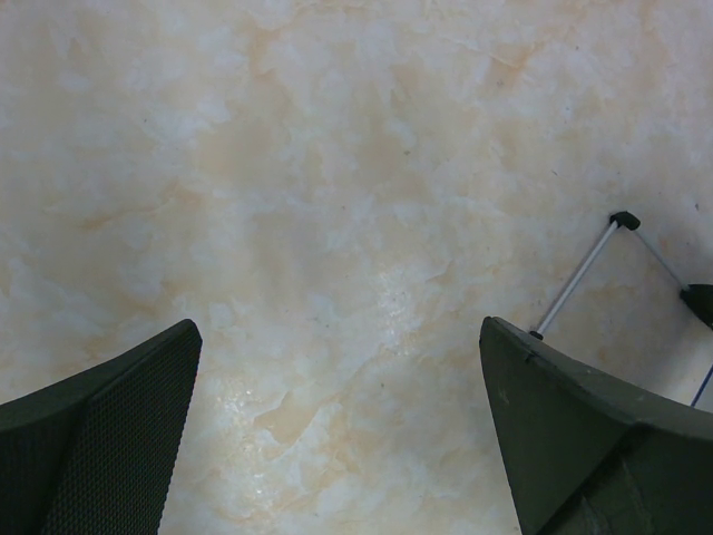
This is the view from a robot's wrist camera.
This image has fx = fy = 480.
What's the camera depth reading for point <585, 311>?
15.5 in.
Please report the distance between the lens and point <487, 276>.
14.3 in.
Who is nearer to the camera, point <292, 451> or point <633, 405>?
Point <633, 405>.
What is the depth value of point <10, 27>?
10.6 in.
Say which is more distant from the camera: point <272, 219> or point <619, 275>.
Point <619, 275>.
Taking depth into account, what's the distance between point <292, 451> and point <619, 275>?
11.8 in.
